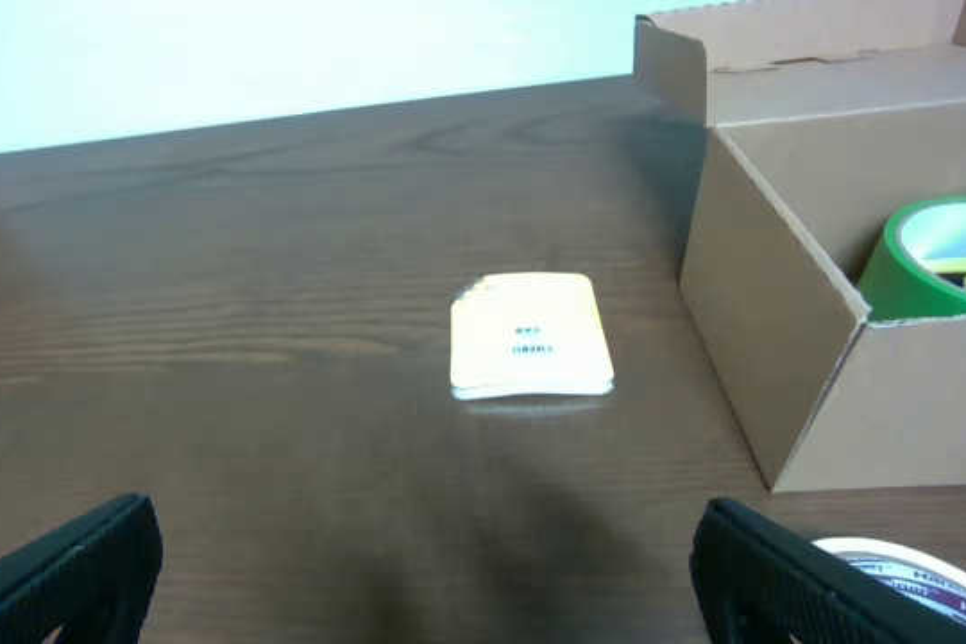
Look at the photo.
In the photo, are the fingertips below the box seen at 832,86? yes
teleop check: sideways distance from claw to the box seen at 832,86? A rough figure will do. right 0.22 m
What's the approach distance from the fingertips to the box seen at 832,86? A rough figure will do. 0.26 m
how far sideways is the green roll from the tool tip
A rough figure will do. right 0.25 m
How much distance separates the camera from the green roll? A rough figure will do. 0.28 m
